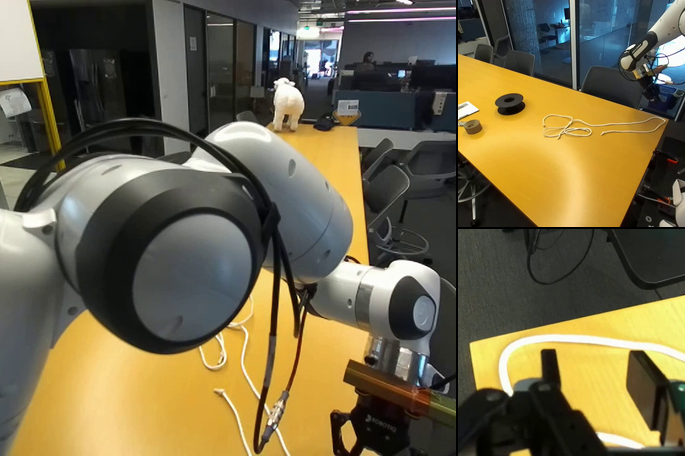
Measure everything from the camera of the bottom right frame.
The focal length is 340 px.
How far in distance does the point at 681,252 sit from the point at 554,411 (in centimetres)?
29.6

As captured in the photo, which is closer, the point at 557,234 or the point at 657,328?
the point at 657,328

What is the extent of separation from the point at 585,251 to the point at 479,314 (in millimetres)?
503

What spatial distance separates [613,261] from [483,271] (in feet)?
1.736

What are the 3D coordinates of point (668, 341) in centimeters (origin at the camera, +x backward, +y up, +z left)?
(-32.4, 0.1, -8.7)

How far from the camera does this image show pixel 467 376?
1.225m

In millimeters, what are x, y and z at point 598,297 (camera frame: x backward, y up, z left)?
(-1347, 174, -104)

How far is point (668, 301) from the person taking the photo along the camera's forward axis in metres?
0.337

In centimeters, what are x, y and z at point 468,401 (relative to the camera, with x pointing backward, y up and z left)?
(-11.5, -2.0, 3.5)

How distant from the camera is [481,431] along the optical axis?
0.100 metres

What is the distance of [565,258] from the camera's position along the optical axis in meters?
1.406

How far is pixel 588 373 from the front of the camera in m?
0.308

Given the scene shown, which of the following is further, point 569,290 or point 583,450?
point 569,290

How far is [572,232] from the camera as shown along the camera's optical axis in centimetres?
145.0

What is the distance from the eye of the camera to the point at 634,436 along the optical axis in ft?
0.968

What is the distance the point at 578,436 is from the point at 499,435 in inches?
1.33

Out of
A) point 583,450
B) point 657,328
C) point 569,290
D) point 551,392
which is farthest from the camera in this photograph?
point 569,290

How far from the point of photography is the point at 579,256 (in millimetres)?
1412

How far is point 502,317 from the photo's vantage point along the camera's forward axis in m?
1.307

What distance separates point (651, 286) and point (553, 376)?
236mm

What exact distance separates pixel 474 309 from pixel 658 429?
1251 millimetres

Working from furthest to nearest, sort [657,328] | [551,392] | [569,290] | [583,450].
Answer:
1. [569,290]
2. [657,328]
3. [551,392]
4. [583,450]

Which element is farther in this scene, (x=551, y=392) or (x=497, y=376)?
(x=497, y=376)
